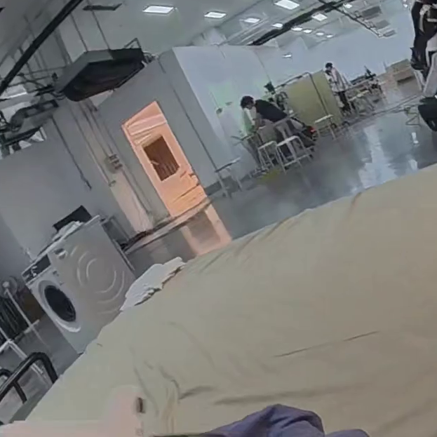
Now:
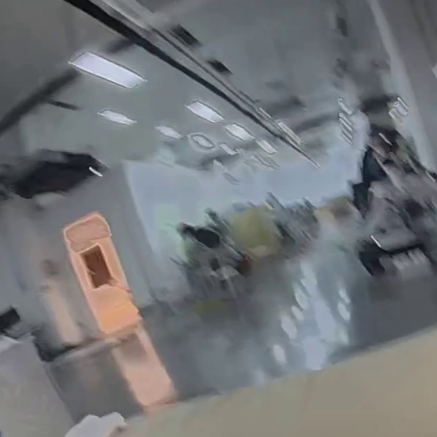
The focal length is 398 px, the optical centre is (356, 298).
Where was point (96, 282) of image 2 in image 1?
[161, 172]
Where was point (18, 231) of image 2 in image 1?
[76, 134]
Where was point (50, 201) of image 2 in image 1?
[103, 100]
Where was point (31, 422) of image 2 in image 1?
[104, 296]
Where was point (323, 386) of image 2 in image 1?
[366, 200]
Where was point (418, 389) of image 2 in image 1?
out of view
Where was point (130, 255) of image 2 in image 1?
[191, 139]
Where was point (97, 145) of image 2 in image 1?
[142, 38]
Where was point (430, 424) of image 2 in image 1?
out of view
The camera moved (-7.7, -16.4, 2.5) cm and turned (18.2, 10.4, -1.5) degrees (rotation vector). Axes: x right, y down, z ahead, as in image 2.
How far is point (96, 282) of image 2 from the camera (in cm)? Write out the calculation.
Match in image 1: (161, 172)
Lens distortion: too large to triangulate
Depth by eye ≈ 648.5 cm
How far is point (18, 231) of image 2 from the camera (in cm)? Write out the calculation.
Match in image 1: (76, 134)
Lens distortion: too large to triangulate
Depth by eye ≈ 559.4 cm
